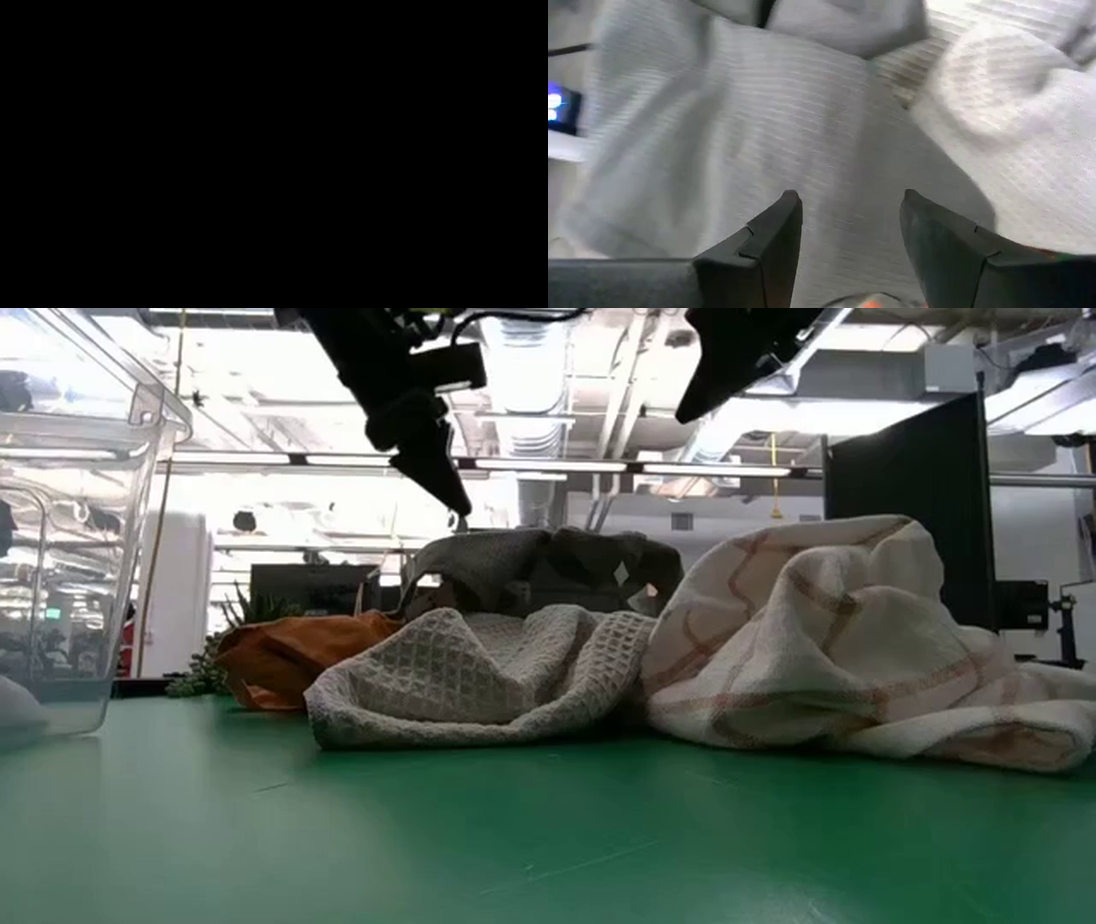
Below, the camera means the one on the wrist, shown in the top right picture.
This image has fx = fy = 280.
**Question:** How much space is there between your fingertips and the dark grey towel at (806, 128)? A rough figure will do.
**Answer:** approx. 49 millimeters

